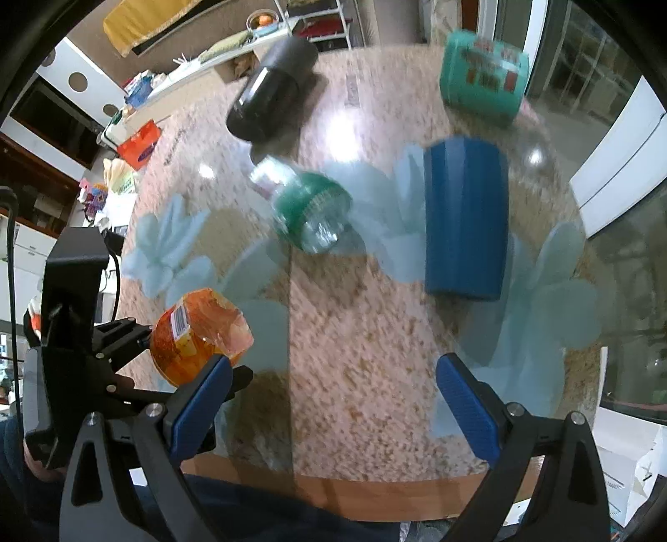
1. How far is pixel x=393, y=196 from me, looking through this camera?
A) 0.142 m B) 0.589 m C) 0.367 m D) 0.228 m
D)
2. What depth does the camera see the blue cup at x=466, y=220 at?
A) 0.078 m B) 0.152 m
B)
3. From the camera's viewpoint, is the black cup at x=271, y=99 closer in than pixel x=183, y=218?
A) Yes B) No
A)
4. Tell me how far into the scene pixel x=349, y=106 sits, measured from the camera.
A) 0.266 m B) 1.027 m C) 0.417 m D) 0.655 m
A)
5. Pixel x=367, y=418 is how far from the camera?
A) 0.384 m B) 0.193 m
B)
6. What's the distance to pixel x=201, y=312 from the camera position?
A) 0.146 m B) 0.293 m
A)
7. Give me the range from the camera to pixel x=343, y=315.
A) 0.105 m B) 0.216 m
B)
8. In the actual world, the black cup at x=271, y=99 is how far from the blue cup at x=466, y=220?
A) 0.474 m B) 0.247 m
B)
